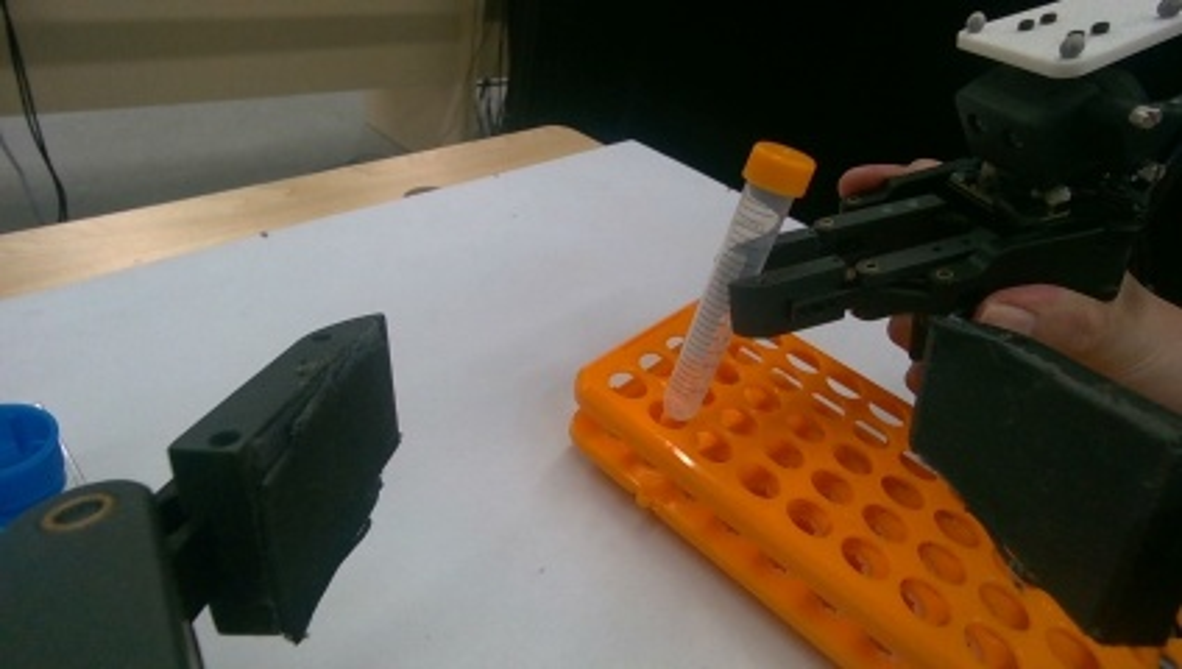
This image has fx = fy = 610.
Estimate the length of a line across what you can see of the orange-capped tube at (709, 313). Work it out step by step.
Real size ≈ 11.0 cm
Endpoints: (663, 408), (790, 147)
Size in the image = sqrt((790 - 663)^2 + (408 - 147)^2) = 290 px
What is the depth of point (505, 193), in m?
0.495
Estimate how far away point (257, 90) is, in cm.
143.5
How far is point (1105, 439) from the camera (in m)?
0.066
